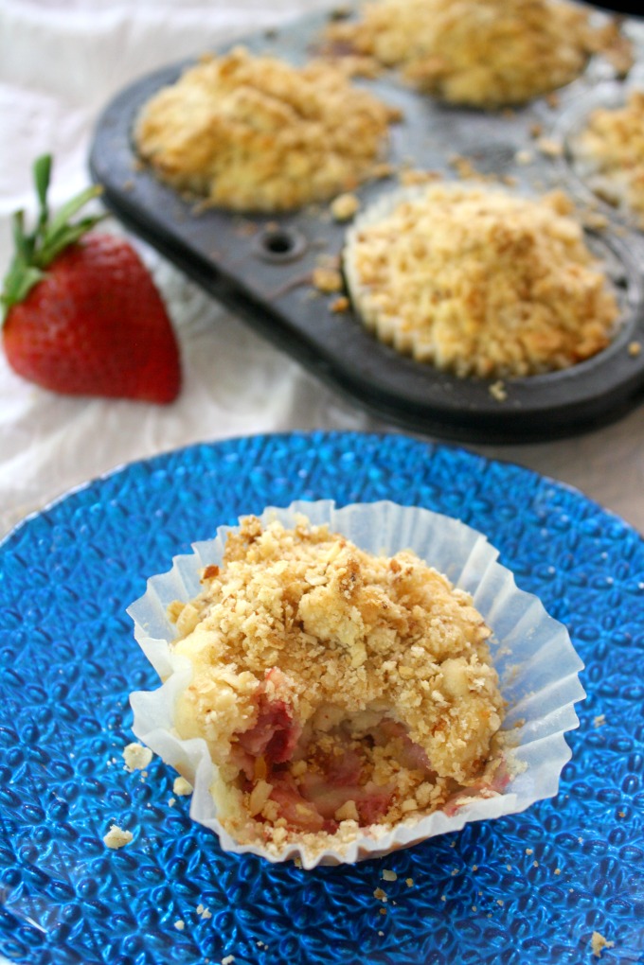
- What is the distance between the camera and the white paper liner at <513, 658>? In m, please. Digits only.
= 0.343
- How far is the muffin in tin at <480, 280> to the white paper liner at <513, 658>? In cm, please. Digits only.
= 12.6
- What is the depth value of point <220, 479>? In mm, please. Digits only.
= 390
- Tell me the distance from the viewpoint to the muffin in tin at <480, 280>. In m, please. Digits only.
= 0.431
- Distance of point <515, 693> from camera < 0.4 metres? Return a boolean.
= True
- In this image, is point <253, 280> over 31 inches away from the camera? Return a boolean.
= False
